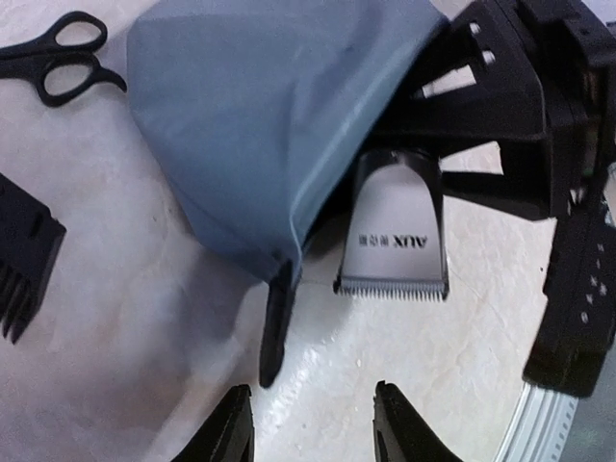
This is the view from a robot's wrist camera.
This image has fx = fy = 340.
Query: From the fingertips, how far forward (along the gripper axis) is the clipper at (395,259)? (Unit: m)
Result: 0.043 m
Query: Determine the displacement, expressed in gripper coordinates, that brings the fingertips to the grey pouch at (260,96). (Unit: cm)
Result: 1.6 cm to the left, 8.1 cm up, 4.7 cm forward
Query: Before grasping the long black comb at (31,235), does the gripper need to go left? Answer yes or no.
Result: yes
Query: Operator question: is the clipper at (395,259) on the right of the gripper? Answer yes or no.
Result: yes
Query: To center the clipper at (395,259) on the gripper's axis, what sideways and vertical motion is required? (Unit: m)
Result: 0.031 m to the right, 0.024 m up
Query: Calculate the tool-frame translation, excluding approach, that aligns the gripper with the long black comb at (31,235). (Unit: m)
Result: 0.094 m to the left, 0.047 m up
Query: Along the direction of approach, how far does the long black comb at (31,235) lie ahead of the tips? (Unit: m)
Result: 0.016 m
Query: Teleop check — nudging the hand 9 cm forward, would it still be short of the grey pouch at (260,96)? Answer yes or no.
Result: no
